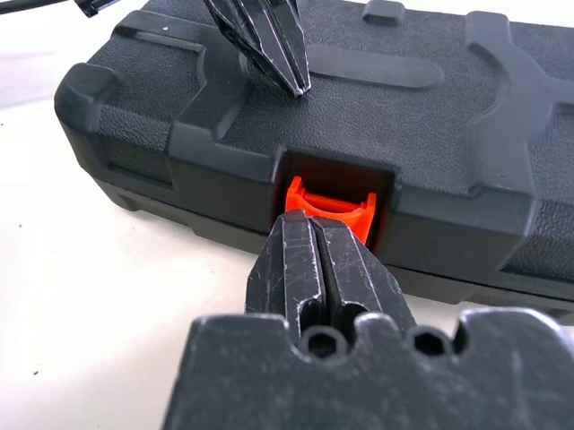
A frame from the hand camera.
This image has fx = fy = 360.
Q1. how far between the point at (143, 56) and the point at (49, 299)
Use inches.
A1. 4.4 inches.

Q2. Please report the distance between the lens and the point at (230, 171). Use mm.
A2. 118 millimeters.

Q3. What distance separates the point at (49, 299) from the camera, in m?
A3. 0.150 meters.

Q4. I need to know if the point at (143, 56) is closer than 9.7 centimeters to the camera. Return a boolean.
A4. False

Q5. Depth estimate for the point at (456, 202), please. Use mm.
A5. 105 millimeters.

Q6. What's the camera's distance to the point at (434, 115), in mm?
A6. 127 millimeters.

